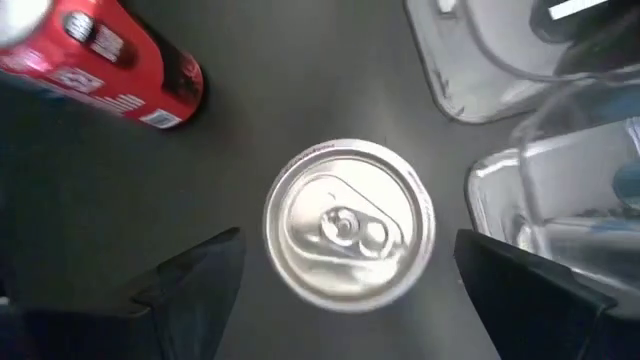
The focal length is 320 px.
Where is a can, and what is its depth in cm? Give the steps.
Location: (350, 219)
Endpoints: (275, 268), (421, 184)
Size in pixels = sqrt((421 - 275)^2 + (268 - 184)^2) = 168 px
True size: about 6.1 cm
Depth = focal length * true size / size in pixels = 320 * 6.1 / 168 = 11.6 cm
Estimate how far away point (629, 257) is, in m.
0.204
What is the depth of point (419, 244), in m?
0.117
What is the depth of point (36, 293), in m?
0.263
